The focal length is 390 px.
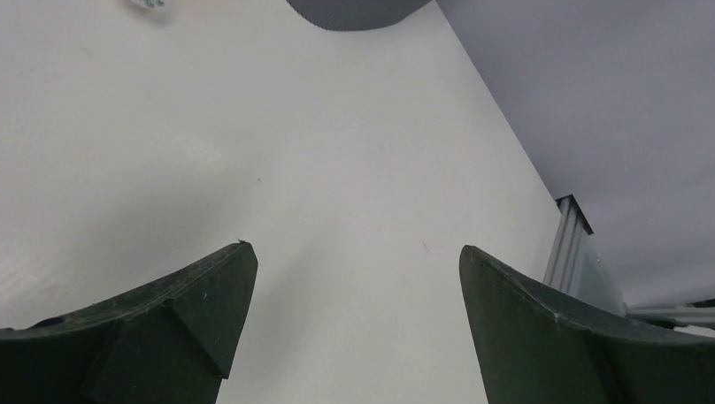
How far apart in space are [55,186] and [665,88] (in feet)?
2.224

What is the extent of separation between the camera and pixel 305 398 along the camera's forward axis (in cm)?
28.4

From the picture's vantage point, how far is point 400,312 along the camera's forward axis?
363mm

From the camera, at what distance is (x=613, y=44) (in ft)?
1.669

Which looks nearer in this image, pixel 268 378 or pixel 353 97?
pixel 268 378

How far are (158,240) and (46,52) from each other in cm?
12.8

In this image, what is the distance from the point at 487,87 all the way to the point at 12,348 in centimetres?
61.3

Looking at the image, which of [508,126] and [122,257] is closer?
[122,257]

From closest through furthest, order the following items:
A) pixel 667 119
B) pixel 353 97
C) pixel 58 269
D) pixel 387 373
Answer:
1. pixel 58 269
2. pixel 387 373
3. pixel 353 97
4. pixel 667 119

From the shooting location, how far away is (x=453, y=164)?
1.560 ft

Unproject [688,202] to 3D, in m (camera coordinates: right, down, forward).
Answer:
(0.529, 0.001, 0.592)

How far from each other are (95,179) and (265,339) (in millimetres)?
152

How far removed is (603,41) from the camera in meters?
0.512

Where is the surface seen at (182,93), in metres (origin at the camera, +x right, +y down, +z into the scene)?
(-0.125, -0.078, 0.279)

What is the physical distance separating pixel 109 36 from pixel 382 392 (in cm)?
33.9

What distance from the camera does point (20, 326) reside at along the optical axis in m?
0.198

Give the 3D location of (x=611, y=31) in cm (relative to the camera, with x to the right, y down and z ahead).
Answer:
(33.8, -22.8, 50.1)

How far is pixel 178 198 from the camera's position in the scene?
0.260 meters

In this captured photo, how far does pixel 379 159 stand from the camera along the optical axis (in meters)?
0.393

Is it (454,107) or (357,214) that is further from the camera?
(454,107)

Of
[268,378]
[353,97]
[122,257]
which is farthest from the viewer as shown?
[353,97]

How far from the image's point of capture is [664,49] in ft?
1.595

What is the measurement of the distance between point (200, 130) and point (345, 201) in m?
0.135
